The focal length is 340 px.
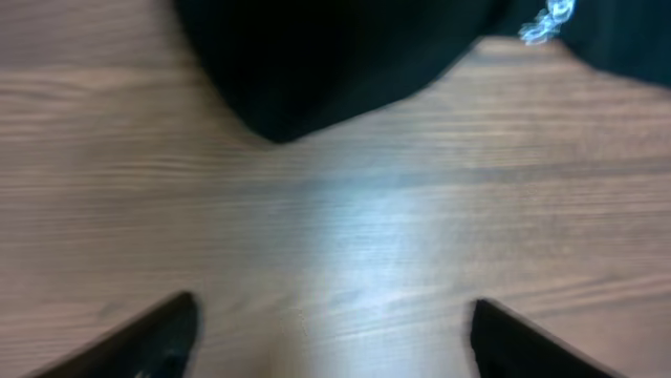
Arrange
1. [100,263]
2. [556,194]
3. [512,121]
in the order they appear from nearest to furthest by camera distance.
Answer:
[512,121], [556,194], [100,263]

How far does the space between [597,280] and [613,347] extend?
82mm

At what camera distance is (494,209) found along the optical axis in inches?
8.14

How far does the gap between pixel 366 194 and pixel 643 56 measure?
15.1 cm

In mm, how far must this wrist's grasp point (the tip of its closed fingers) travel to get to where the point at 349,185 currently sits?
109

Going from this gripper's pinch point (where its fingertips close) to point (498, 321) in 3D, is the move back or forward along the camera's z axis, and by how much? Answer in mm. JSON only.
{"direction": "back", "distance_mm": 18}

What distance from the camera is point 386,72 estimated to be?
0.543ft

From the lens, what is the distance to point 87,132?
18.1 centimetres

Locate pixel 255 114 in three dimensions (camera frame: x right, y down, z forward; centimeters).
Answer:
(-4.2, -3.9, 17.6)

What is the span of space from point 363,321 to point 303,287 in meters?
0.056

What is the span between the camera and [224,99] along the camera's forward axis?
6.82 inches

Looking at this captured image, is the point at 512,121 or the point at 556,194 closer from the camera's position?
the point at 512,121

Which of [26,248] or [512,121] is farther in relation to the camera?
[26,248]

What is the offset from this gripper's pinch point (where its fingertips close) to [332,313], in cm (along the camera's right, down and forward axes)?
(-0.2, 5.7, 15.4)

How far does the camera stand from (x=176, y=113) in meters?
0.177

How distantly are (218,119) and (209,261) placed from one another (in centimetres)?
10.0

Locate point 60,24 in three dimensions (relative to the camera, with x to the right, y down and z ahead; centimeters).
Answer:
(-12.8, -7.6, 15.6)

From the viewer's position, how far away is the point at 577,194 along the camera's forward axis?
20.2 centimetres

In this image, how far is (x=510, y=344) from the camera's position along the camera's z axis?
71mm

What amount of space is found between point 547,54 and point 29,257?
12.95 inches

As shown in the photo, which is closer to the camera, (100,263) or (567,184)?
(567,184)

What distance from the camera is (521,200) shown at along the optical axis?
20.4 cm

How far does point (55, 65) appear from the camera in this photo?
16.4 cm

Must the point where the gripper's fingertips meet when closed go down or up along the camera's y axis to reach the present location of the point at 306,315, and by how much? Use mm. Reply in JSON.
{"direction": "down", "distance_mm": 58}

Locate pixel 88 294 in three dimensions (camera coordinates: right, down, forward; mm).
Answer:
(-175, 74, 238)

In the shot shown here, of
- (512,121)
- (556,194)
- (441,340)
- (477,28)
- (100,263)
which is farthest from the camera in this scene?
(441,340)

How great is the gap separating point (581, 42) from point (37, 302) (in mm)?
371
